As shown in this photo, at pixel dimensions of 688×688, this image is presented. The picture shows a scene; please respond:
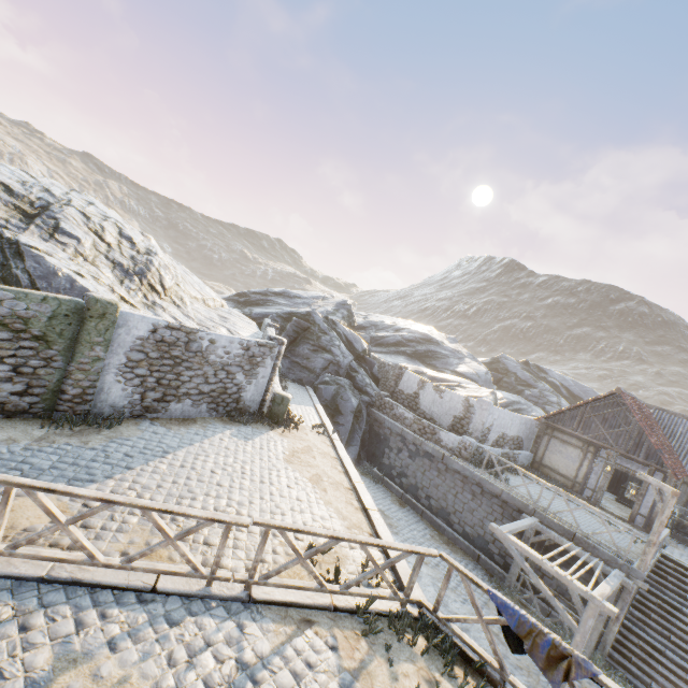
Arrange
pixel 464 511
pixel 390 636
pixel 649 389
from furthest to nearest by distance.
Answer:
pixel 649 389, pixel 464 511, pixel 390 636

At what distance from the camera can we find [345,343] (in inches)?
952

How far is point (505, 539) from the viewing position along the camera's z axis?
11.5m

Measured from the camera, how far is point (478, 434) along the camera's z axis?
58.6 feet

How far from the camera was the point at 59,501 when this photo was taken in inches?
240

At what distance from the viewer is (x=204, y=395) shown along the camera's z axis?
1152 cm

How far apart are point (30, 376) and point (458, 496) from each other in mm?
16718

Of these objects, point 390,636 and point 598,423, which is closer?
point 390,636

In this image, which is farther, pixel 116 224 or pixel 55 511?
pixel 116 224

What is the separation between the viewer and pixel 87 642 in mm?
4152

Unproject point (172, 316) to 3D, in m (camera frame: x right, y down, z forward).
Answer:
(-7.60, -1.22, 15.25)

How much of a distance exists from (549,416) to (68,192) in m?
28.8

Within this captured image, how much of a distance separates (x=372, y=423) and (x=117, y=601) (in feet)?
57.9

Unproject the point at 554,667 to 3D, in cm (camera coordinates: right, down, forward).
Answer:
(310, 477, 508)

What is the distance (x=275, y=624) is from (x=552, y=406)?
3531 cm

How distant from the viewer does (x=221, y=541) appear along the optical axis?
532 centimetres

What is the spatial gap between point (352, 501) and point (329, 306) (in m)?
21.6

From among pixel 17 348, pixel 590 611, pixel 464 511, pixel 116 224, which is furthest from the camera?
pixel 116 224

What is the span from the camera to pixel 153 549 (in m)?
5.10

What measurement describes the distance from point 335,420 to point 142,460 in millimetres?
13362

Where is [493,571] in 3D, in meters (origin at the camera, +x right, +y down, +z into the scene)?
(6.23, 9.45, 14.30)

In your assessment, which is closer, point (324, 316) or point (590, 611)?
point (590, 611)

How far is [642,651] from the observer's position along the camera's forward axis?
11.6 meters
